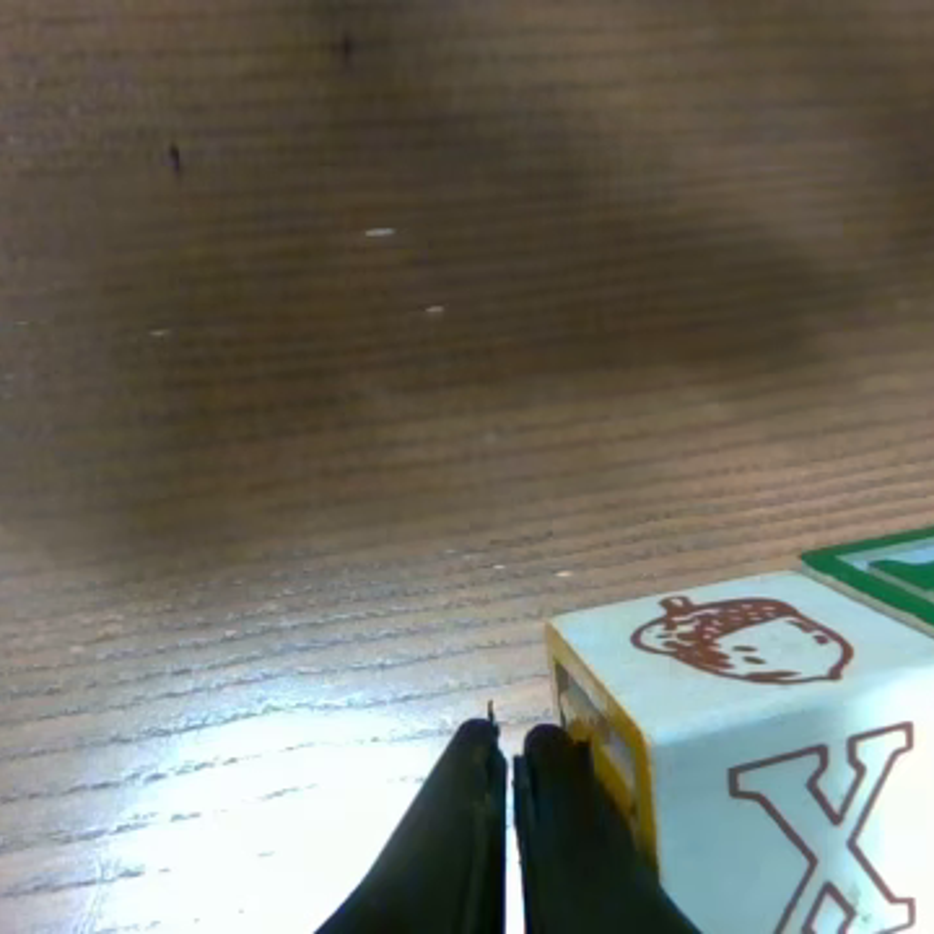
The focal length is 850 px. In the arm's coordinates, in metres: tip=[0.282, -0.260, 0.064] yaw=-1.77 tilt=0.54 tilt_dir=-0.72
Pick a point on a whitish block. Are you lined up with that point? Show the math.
Whitish block: pixel (779, 717)
Going straight down, the gripper lands at: (407, 645)
Error right in the picture ~ 0.019 m
Error up in the picture ~ 0.011 m (as if seen from straight overhead; perspective puts the point's pixel below the landing spot)
Picture right, in the arm's axes = (cos(yaw), sin(yaw)) = (cos(-1.77), sin(-1.77)) = (-0.198, -0.980)
Picture up, in the arm's axes = (-sin(yaw), cos(yaw)) = (0.980, -0.198)
Move = error right * picture right + error up * picture up = 0.019 * (-0.198, -0.980) + 0.011 * (0.980, -0.198) = (0.007, -0.021) m
New position = tip + move = (0.282, -0.260) + (0.007, -0.021) = (0.289, -0.281) m
Distance to move = sqrt(0.007**2 + (-0.021)**2) = 0.022 m
Lined up (within 0.02 m)? 0.022 >= 0.02, so no
